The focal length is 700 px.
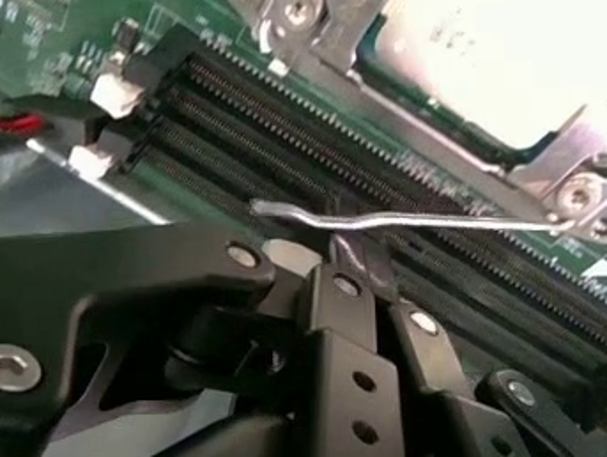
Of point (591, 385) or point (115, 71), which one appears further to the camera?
point (591, 385)

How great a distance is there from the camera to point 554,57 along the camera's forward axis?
0.432 feet

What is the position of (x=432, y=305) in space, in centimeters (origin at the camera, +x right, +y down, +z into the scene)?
(3.4, 2.0, 18.5)

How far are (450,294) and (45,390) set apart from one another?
0.13 m

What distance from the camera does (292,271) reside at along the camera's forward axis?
5.18 inches

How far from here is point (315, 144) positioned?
0.536 feet

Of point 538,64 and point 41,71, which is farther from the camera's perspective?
point 41,71

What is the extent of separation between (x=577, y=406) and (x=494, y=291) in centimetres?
3.9

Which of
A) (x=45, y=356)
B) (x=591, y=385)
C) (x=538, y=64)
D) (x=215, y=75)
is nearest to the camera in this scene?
(x=45, y=356)

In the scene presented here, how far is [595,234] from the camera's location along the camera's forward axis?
6.26 inches

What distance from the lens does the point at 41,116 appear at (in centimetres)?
15.7

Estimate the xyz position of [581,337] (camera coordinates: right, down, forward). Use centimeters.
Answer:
(7.0, 2.8, 17.7)

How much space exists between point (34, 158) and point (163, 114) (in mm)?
40

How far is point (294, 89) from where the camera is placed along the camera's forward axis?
0.16m

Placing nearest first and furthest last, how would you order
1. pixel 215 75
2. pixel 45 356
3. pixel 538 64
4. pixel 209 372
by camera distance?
pixel 45 356
pixel 209 372
pixel 538 64
pixel 215 75

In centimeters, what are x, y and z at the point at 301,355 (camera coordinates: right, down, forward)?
(0.0, 1.8, 10.1)

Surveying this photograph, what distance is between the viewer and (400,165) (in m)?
0.16

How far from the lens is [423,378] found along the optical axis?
112mm

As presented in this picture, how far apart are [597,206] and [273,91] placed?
73 millimetres

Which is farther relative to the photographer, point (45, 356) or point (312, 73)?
point (312, 73)

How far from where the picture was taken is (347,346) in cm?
10.2

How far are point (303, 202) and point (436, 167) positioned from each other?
3.4 centimetres

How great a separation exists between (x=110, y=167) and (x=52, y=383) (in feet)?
0.33
